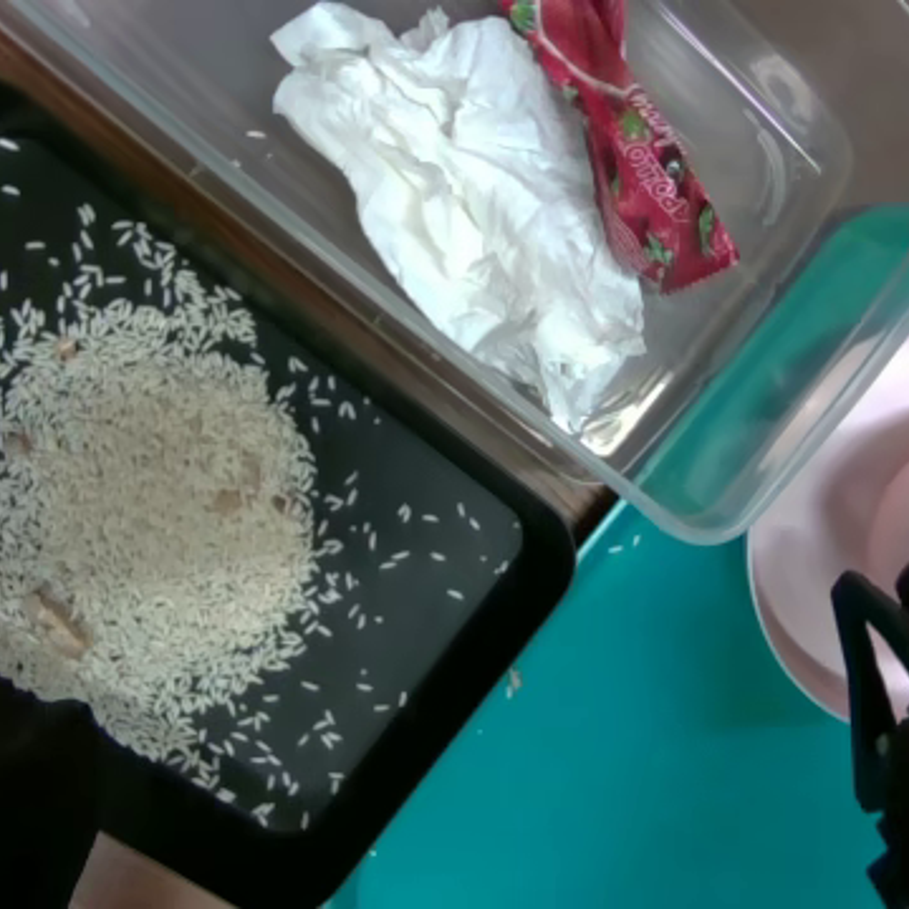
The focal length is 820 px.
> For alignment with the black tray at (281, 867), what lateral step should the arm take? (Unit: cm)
8.8 centimeters left to line up with the black tray at (281, 867).
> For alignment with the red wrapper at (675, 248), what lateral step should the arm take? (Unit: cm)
6.1 centimeters right to line up with the red wrapper at (675, 248).
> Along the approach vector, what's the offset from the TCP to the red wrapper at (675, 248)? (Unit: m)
The red wrapper at (675, 248) is 0.220 meters ahead.
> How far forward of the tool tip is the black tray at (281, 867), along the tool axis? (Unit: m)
Approximately 0.152 meters.
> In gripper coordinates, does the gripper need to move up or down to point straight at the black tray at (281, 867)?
In the gripper's frame, the vertical direction toward the black tray at (281, 867) is down.
